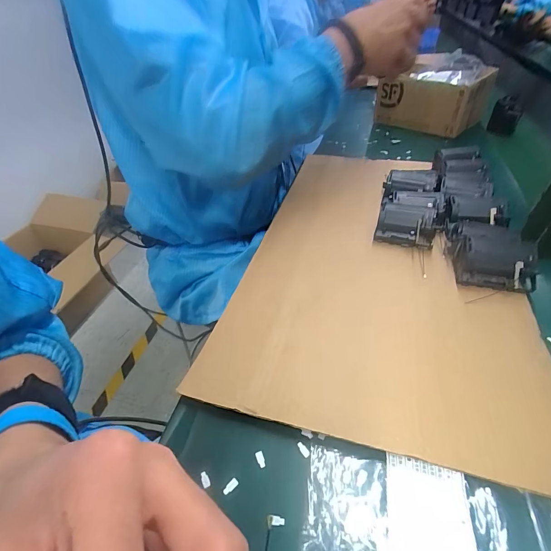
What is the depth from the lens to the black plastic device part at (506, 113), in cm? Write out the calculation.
Edges: (513, 96), (498, 135)
True size across the view ≈ 9.3 cm
Apparent size = √((513 - 498)² + (135 - 96)²) = 42 px
Focal length ≈ 320 px
Depth = focal length · true size / apparent size = 320 · 9.3 / 42 = 70.9 cm
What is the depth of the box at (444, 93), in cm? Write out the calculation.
Edges: (377, 87), (493, 87)
True size across the view ≈ 26.6 cm
Apparent size = 493 - 377 = 116 px
Depth = focal length · true size / apparent size = 320 · 26.6 / 116 = 73.4 cm
